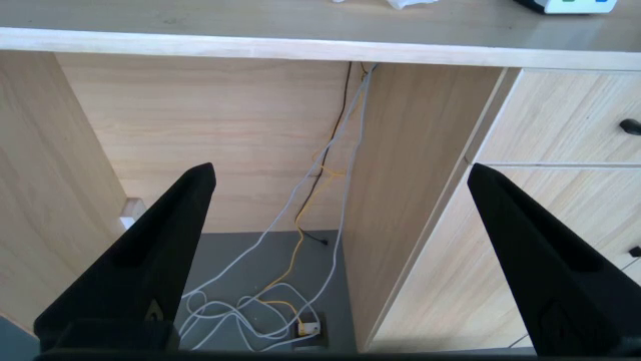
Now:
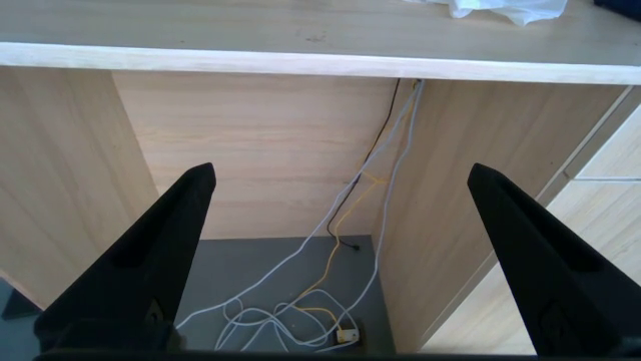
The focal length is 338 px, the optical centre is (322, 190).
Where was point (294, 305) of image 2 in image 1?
[258, 298]
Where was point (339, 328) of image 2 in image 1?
[299, 321]
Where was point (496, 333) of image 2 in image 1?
[444, 326]
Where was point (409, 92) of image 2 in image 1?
[359, 80]
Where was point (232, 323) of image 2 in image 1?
[194, 316]
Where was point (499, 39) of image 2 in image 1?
[363, 17]
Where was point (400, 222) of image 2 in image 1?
[359, 215]
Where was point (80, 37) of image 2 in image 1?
out of view
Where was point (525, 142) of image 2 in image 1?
[440, 129]
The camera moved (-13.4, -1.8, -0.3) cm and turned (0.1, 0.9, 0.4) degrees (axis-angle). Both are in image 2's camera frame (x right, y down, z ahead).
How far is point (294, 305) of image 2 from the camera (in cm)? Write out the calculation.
Same point in image 1: (258, 298)
Lens distortion: small
Corrected for the turn = (258, 298) rotated by (-0.1, -0.9, -0.4) degrees = (253, 299)
Disparity in x = 253 - 294 = -41 px
Pixels from centre = 253 - 322 = -69 px
Depth = (focal length · move right - pixels from centre · move ahead) / disparity = (338 · (-13.4) - (-69) · (-0.3)) / (-41) = (-4529.2 - 20.7) / (-41) = -4549.9 / (-41) = 111.0 cm
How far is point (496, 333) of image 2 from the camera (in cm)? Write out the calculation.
Same point in image 1: (444, 326)
Lens distortion: small
Corrected for the turn = (444, 326) rotated by (-0.1, -0.9, -0.4) degrees = (439, 325)
Disparity in x = 439 - 496 = -57 px
Pixels from centre = 439 - 322 = 117 px
Depth = (focal length · move right - pixels from centre · move ahead) / disparity = (338 · (-13.4) - 117 · (-0.3)) / (-57) = (-4529.2 - (-35.1)) / (-57) = -4494.1 / (-57) = 78.8 cm
